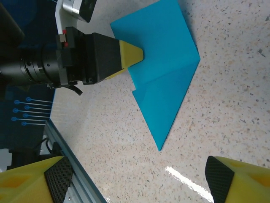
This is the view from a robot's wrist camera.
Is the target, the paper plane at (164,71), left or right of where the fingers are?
Right
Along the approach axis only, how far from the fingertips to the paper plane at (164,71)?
Around 6.1 in
